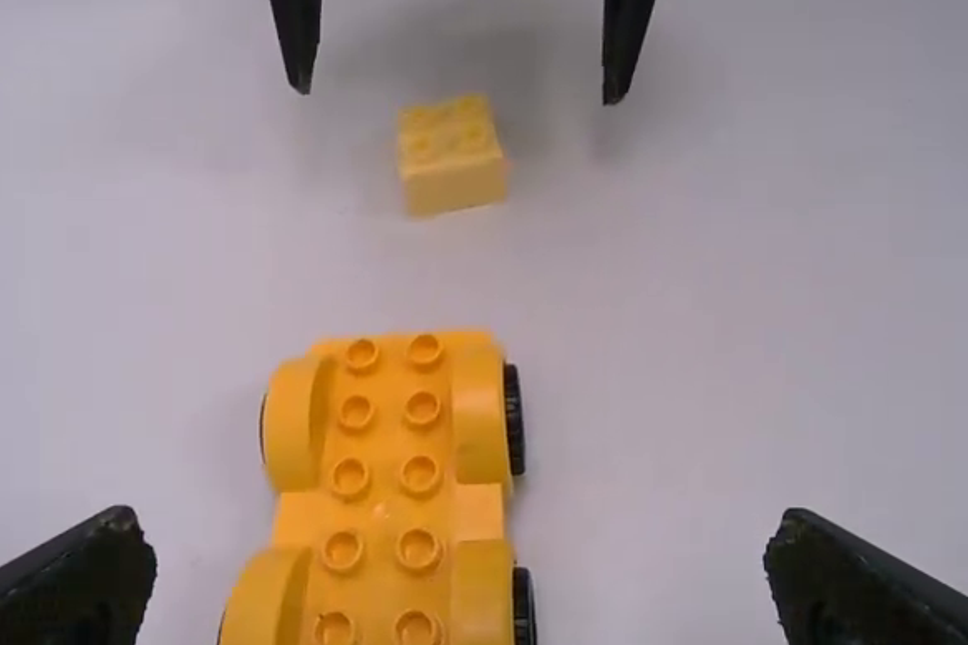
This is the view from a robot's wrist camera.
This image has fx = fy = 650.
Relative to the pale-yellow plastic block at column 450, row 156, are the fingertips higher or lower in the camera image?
lower

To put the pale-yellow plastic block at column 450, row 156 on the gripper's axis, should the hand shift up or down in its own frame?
up

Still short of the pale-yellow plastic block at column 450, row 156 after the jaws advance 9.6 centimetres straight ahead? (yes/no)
yes

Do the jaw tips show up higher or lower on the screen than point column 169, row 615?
higher

